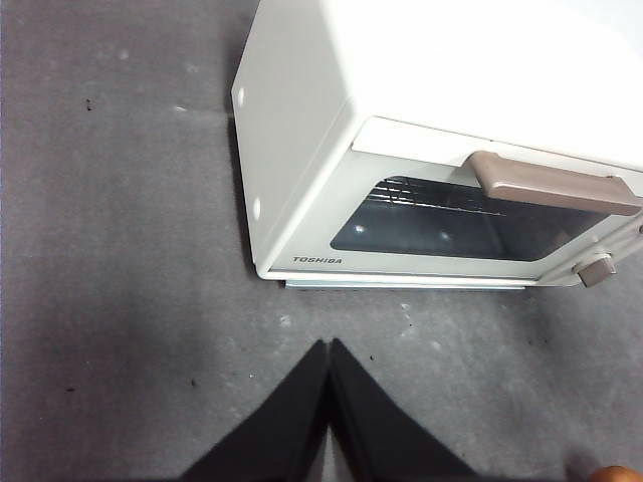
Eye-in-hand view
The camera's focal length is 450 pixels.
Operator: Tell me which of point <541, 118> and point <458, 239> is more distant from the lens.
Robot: Point <458, 239>
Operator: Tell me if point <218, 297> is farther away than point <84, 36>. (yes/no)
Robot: No
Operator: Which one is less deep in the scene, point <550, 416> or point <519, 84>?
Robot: Point <519, 84>
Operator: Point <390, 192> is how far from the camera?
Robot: 453 mm
